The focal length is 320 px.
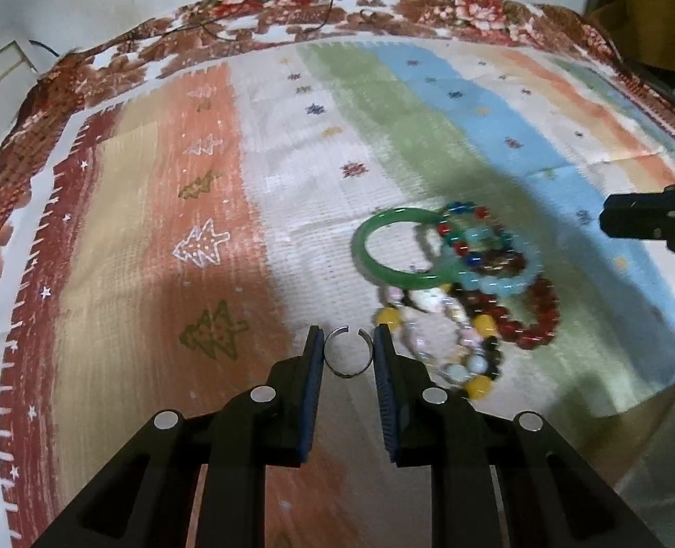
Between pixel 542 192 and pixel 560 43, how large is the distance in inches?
36.41

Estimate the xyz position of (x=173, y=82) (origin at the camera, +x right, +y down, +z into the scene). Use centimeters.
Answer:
(-26.7, -30.3, 39.0)

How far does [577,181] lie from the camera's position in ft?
0.838

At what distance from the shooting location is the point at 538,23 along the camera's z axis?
2.000 ft

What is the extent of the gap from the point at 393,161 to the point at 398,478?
0.241 meters

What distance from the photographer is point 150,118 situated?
32.7cm

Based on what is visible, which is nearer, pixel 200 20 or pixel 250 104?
pixel 250 104

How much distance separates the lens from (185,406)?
0.150 m

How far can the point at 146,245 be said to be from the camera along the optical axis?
0.701 feet

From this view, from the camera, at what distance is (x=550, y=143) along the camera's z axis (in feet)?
0.953

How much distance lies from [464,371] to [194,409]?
149mm

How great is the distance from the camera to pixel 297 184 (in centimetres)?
24.5

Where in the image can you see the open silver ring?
(348, 352)

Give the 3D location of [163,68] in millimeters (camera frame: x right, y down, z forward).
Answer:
(-331, -377, 435)

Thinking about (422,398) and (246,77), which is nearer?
(422,398)

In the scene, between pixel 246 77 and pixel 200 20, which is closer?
pixel 246 77

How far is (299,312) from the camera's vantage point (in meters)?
0.184

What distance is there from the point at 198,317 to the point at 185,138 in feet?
0.714
